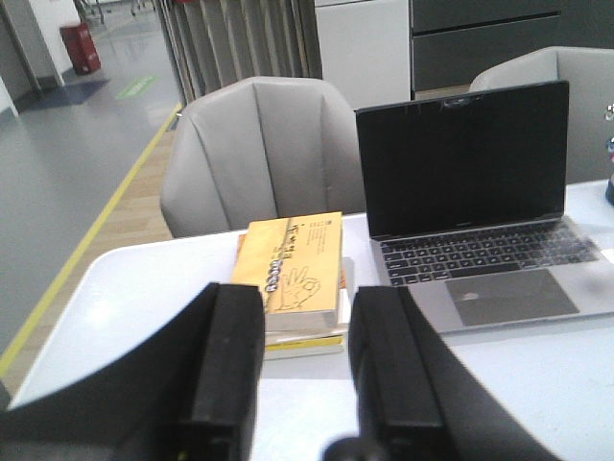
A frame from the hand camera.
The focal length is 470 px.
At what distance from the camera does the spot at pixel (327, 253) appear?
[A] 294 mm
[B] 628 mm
[B] 628 mm
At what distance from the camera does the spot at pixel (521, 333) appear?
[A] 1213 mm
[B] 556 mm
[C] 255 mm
[B] 556 mm
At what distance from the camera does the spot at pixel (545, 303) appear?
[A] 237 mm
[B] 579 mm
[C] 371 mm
[B] 579 mm
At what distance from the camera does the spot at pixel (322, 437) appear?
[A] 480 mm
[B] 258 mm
[A] 480 mm
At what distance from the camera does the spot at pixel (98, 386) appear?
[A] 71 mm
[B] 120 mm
[A] 71 mm
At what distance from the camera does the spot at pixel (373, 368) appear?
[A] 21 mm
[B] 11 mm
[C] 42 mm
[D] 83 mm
[D] 83 mm
